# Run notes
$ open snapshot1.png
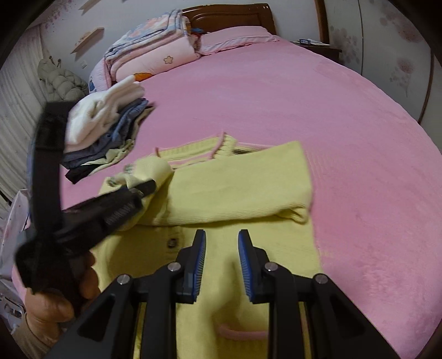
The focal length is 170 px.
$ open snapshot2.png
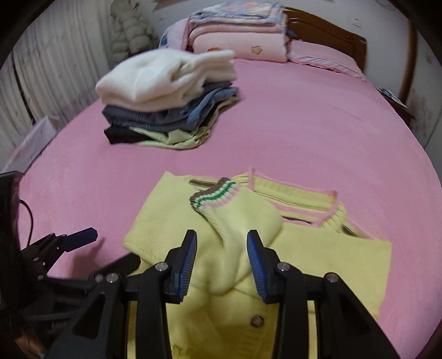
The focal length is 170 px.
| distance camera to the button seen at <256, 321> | 0.13 m |
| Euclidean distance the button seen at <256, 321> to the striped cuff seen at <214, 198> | 0.14 m |
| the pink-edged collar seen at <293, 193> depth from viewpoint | 0.22 m |
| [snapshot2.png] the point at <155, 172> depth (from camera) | 0.28 m |
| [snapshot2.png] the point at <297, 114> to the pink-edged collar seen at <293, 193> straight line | 0.25 m |
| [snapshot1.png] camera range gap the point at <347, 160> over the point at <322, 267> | 0.06 m |
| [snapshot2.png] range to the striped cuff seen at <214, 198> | 0.19 m |
